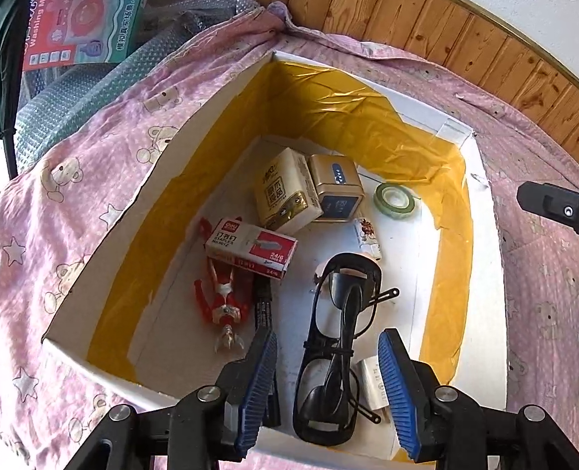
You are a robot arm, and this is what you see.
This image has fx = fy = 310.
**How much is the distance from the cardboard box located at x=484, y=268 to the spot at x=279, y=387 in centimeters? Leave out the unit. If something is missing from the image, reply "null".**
17.6

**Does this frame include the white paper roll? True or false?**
false

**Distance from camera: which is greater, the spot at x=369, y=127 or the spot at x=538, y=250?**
spot at x=538, y=250

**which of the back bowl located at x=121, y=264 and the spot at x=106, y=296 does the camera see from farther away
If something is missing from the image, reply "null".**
null

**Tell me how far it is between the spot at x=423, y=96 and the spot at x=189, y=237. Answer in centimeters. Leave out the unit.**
50.1

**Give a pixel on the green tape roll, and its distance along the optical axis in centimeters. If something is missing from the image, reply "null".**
x=395, y=199, 34.4 centimetres

